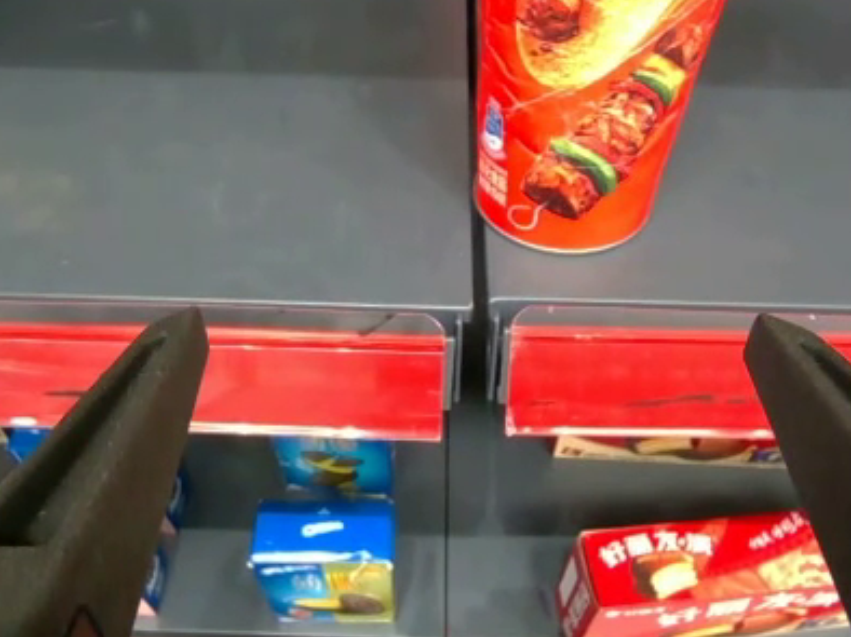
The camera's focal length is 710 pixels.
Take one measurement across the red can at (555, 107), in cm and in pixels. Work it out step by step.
Real span: about 6.2 cm
Endpoints: (477, 106), (683, 110)
Apparent span = sqrt((683 - 477)^2 + (110 - 106)^2) = 206 px
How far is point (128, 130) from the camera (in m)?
0.292
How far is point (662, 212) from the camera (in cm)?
25.5
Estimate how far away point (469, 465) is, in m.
0.569
